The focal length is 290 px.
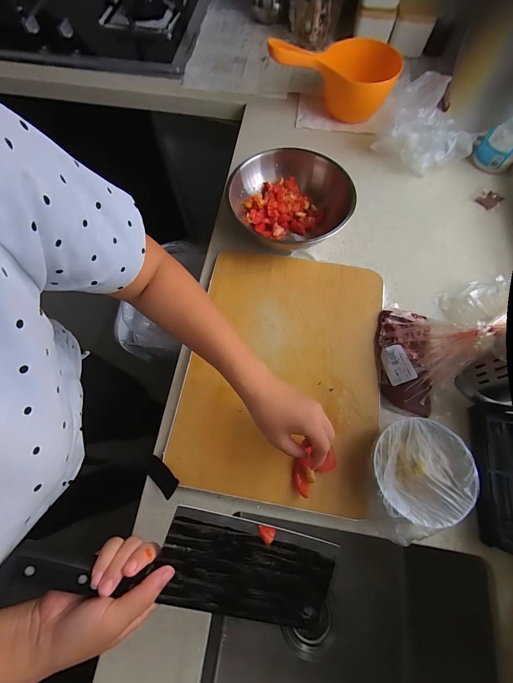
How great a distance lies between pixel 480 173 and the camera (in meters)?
0.619

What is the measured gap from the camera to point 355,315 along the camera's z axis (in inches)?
19.00

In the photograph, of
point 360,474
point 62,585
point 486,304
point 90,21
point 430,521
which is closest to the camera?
point 62,585

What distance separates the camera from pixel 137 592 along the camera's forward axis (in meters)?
0.245

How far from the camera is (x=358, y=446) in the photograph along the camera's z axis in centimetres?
42.2

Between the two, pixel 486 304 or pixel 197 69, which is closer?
pixel 486 304

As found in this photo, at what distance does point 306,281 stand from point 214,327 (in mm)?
239

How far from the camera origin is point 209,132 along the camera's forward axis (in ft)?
2.642

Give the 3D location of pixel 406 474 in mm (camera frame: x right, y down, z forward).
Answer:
(188, 167, 364)

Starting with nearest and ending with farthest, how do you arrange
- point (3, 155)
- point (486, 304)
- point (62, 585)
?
1. point (3, 155)
2. point (62, 585)
3. point (486, 304)

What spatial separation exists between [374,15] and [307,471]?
1103 mm

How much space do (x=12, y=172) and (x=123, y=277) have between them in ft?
0.416

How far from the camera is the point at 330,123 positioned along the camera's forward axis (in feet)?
2.234

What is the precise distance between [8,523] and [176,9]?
123.1 centimetres

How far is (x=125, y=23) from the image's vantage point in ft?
2.553

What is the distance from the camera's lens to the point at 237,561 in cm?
28.6

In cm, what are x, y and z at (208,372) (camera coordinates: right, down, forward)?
(-7.2, 4.6, 43.5)

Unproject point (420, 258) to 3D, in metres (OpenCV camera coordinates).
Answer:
(0.310, -0.156, 0.548)

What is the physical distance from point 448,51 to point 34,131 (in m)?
1.083

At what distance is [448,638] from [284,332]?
66.0cm

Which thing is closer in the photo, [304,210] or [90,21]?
[304,210]

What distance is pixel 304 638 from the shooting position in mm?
526

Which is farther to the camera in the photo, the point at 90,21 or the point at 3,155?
the point at 90,21
